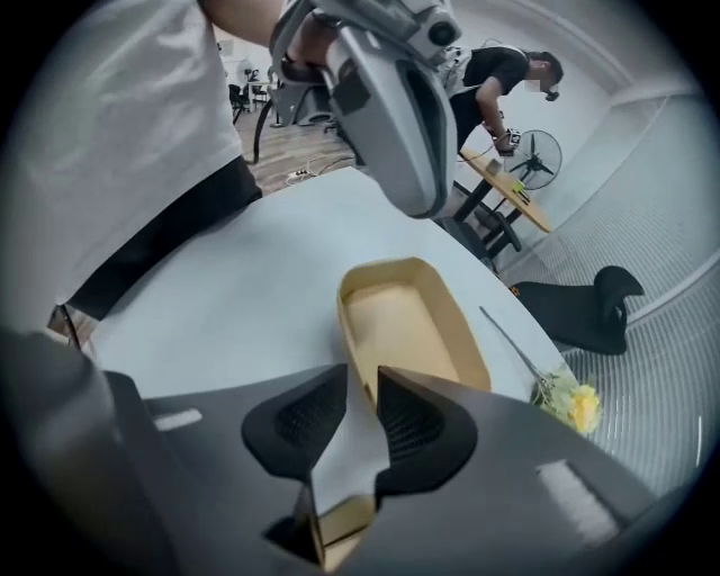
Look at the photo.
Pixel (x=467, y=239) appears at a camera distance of 75.8 cm.
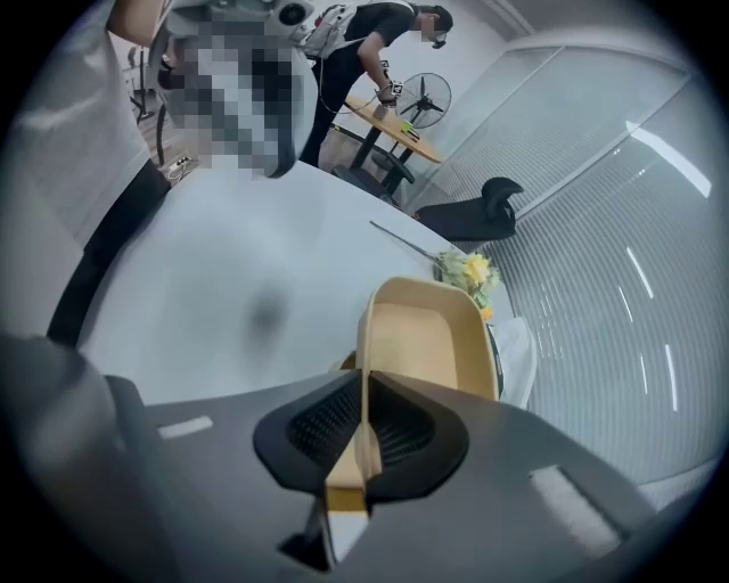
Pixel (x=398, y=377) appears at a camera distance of 9.7 cm.
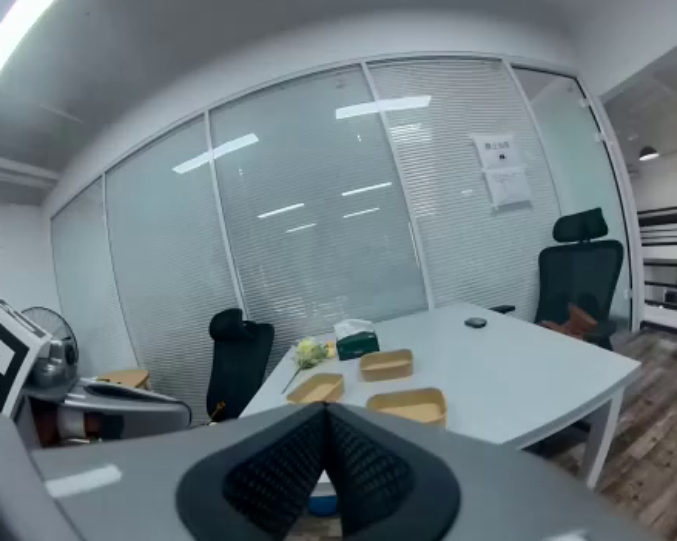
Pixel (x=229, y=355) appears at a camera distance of 115.5 cm.
